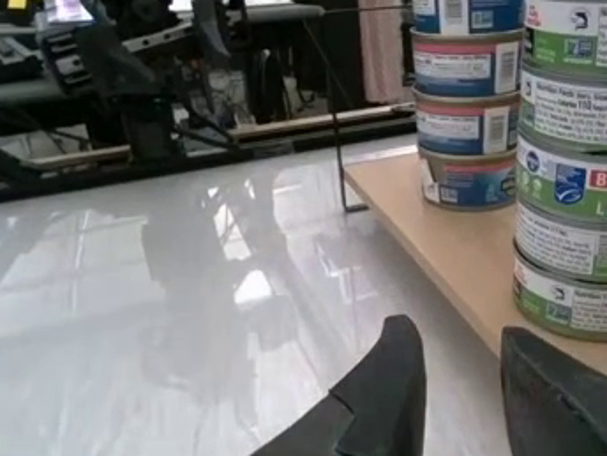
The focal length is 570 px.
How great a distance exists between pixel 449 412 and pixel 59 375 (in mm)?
242

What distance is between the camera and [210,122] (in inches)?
29.77

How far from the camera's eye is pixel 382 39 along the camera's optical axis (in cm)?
374.2

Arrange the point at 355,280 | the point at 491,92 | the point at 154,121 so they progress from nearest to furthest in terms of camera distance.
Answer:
the point at 491,92
the point at 355,280
the point at 154,121

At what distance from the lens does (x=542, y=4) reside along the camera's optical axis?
0.219 metres

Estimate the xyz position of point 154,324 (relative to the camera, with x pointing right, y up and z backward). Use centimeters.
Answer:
(-10.1, -6.7, -42.3)

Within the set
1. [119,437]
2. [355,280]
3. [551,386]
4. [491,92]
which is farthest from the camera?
[355,280]

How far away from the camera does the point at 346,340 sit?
375 mm

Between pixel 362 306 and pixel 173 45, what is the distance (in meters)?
0.324

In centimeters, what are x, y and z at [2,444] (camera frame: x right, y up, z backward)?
(-15.7, -11.6, -33.4)

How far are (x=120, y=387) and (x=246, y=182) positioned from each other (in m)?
0.343

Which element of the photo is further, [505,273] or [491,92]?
[491,92]

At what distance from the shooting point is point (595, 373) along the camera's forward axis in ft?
0.250

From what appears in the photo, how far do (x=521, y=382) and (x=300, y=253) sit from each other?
41.2 cm

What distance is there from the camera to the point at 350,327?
1.269 feet

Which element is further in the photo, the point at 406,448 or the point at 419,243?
the point at 419,243

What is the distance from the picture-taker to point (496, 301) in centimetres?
30.5

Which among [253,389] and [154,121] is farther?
[154,121]

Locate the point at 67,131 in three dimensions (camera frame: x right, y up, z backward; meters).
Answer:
(-0.366, 0.152, -1.002)

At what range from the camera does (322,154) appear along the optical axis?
73.2cm

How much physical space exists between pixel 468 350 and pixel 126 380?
21.0 centimetres

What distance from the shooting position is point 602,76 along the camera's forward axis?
0.211 metres

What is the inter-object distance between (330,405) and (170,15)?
1.796 ft
